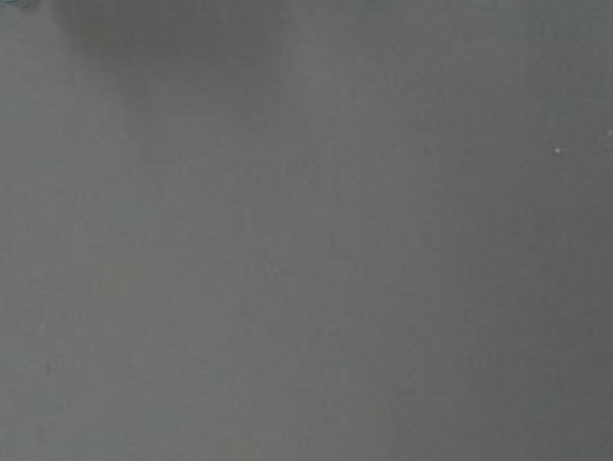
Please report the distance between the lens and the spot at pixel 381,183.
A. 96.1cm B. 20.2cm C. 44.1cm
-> C
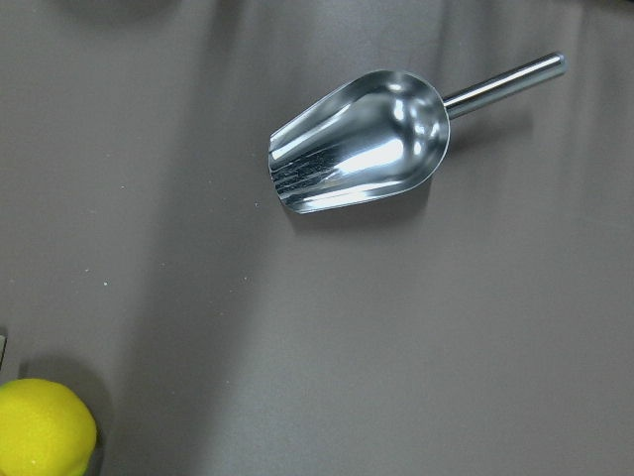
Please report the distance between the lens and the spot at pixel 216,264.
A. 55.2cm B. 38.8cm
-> B
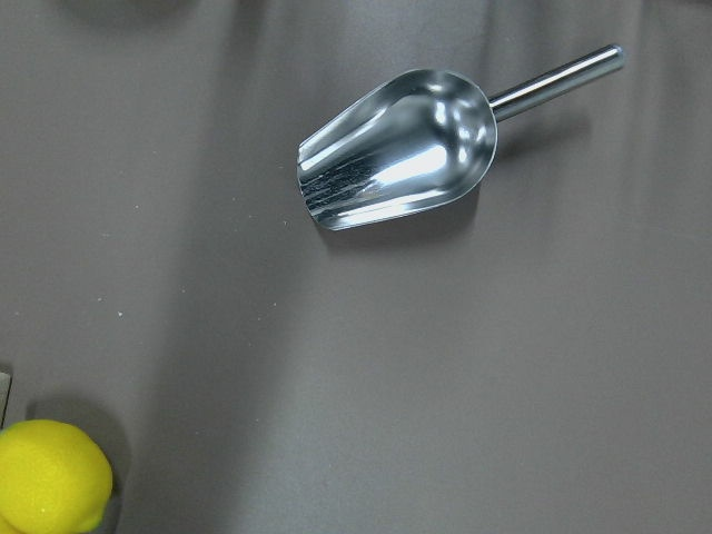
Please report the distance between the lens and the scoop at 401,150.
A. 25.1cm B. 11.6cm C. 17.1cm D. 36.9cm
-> D
